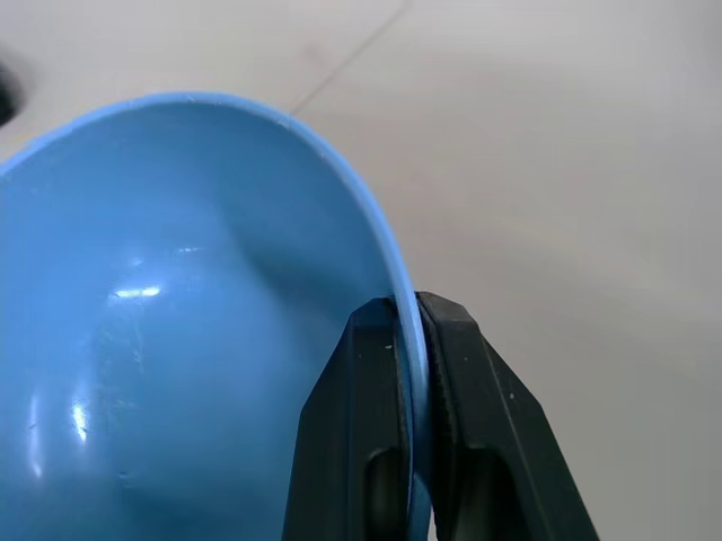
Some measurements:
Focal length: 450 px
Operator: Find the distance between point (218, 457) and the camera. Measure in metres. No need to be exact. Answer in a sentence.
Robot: In camera coordinates, point (218, 457) has a depth of 0.12 m.
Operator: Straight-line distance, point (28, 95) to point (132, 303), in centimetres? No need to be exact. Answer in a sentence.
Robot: Point (132, 303) lies at a distance from point (28, 95) of about 23 cm.
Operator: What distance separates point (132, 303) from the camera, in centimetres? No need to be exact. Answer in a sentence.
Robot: The distance from the camera to point (132, 303) is 13 cm.
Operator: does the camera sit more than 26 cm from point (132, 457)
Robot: nope
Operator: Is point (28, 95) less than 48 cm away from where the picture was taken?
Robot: yep
